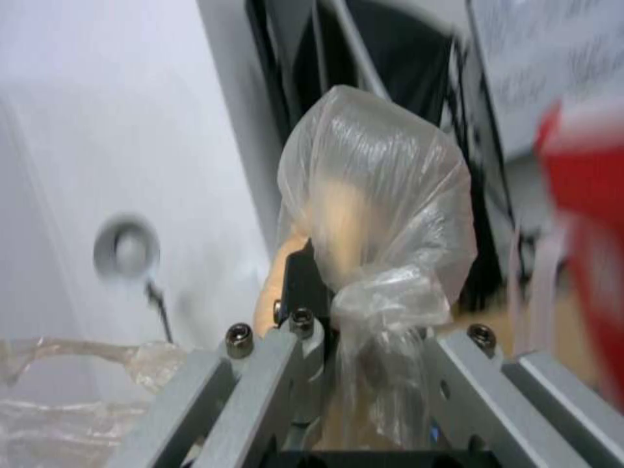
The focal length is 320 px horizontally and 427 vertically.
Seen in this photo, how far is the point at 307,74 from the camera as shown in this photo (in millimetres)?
988

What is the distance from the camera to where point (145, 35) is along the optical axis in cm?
89.0

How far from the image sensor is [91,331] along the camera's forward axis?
46.68 inches

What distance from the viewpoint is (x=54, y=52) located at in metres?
1.02

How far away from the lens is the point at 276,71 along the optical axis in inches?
37.22

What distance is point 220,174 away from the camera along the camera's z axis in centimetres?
87.9

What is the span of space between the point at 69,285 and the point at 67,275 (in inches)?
1.19

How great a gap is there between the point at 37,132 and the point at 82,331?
56.8cm

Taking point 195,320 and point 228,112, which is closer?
point 228,112

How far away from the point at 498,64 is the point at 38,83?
7.993ft

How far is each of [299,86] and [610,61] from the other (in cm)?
209.2

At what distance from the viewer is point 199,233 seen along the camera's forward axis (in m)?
0.94

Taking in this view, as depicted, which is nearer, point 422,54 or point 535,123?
point 422,54

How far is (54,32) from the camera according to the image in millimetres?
1002

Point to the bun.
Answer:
(377, 214)

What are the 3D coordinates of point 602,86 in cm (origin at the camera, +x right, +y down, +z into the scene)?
(177.0, -67.0, 189.1)

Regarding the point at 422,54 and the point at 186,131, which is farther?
the point at 422,54

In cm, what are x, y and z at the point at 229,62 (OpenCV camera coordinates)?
(-23.6, -36.5, 89.2)
